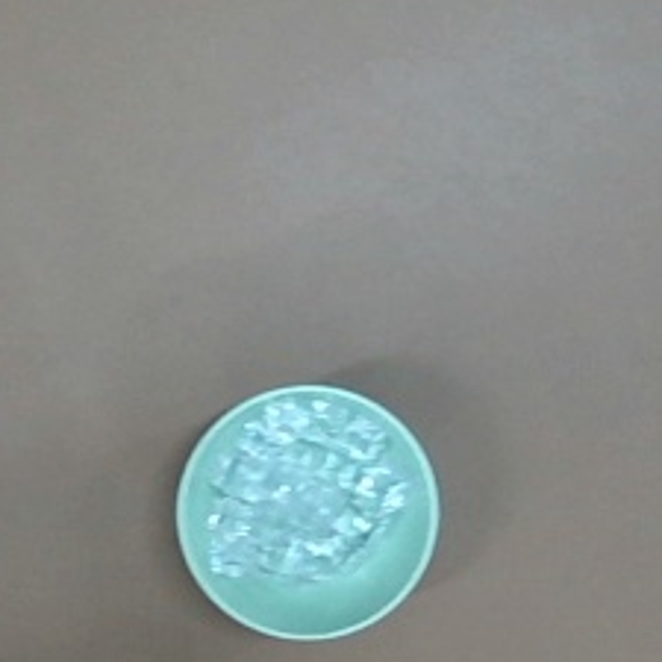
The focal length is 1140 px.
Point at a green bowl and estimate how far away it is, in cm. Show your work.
Location: (283, 610)
Opposite edges: (178, 513), (439, 513)
Apparent span = 439 − 178 = 261 px
Actual span ≈ 13.7 cm
Distance = focal length × actual span ÷ apparent span = 1140 × 13.7 ÷ 261 = 59.8 cm
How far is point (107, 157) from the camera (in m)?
0.620
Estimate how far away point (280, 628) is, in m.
0.607
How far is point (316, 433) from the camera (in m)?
0.613
